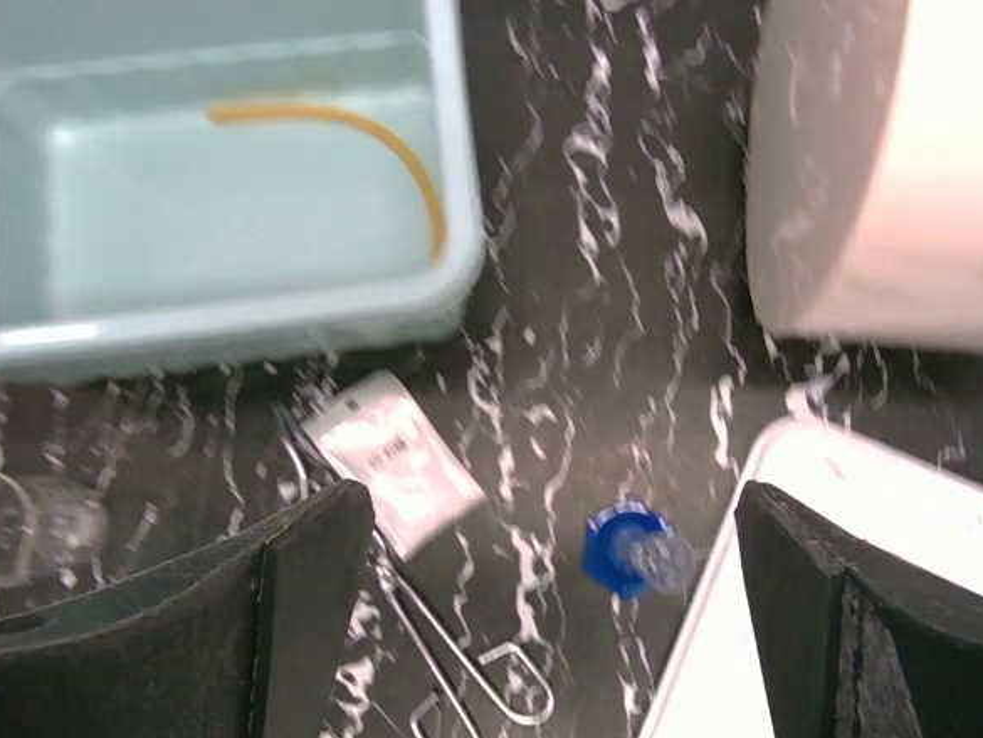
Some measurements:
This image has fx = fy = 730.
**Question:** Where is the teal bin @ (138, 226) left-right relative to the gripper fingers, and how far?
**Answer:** Left 10.3 inches.

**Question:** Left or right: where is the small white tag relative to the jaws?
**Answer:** Left.

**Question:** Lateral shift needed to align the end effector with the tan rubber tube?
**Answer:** Left 7.0 inches.

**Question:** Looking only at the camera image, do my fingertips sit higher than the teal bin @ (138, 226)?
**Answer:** No.

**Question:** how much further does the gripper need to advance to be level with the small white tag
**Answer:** Around 6.8 inches.

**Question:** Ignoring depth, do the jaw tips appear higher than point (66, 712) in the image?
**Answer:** Yes.

